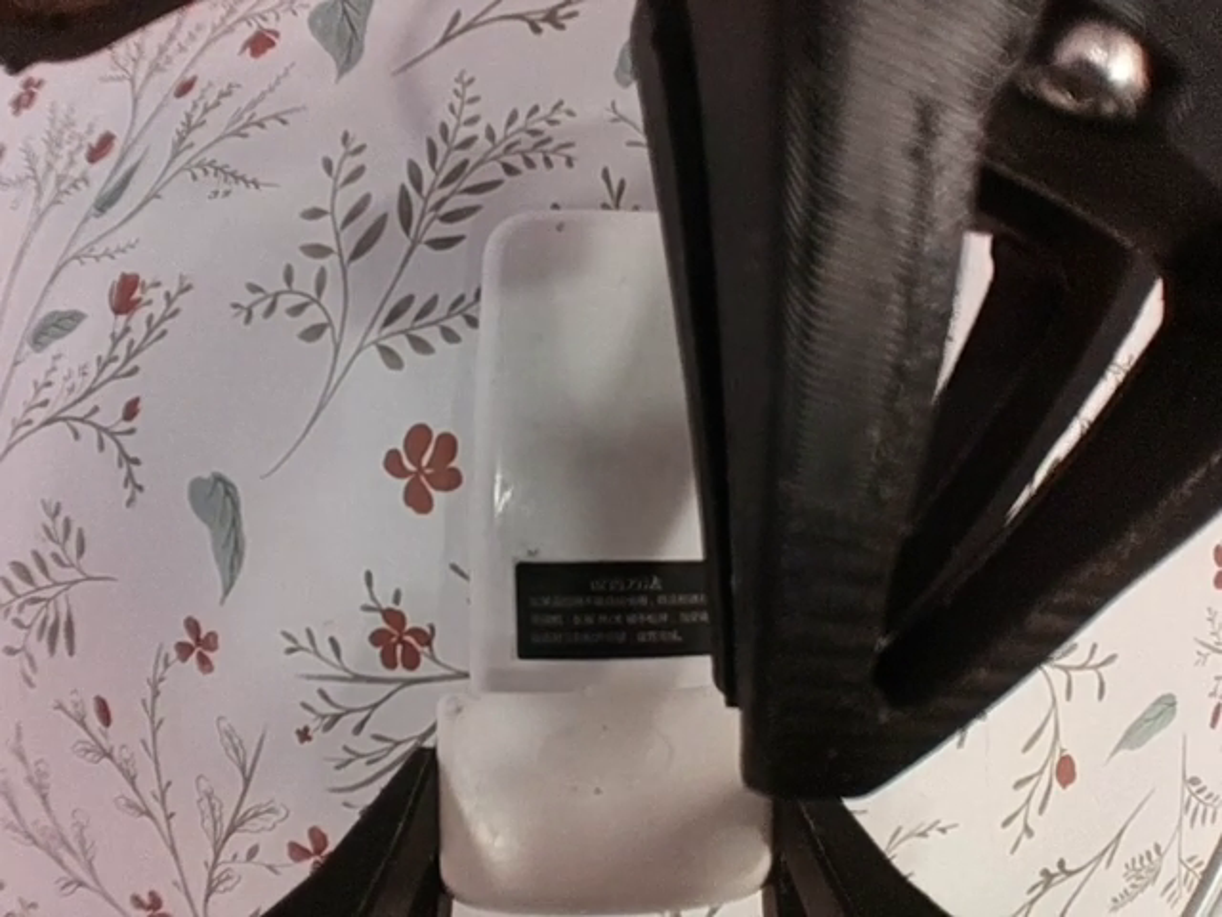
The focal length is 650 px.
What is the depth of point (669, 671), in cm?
10.8
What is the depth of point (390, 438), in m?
0.13
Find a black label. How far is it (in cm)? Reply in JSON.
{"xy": [608, 610], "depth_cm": 10.9}
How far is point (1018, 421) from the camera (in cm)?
6.2
